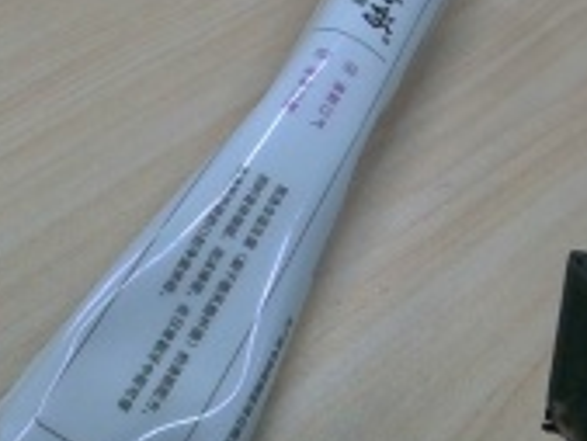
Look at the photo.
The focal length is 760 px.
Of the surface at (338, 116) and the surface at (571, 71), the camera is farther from the surface at (571, 71).
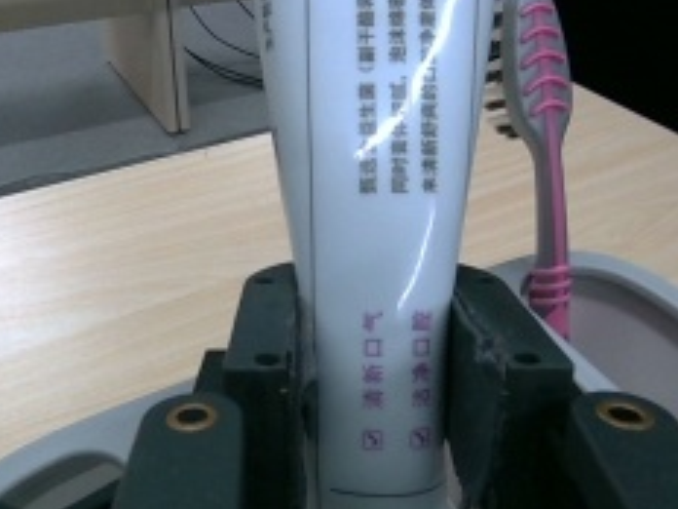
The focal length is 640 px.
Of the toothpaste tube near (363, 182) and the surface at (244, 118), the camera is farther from the surface at (244, 118).
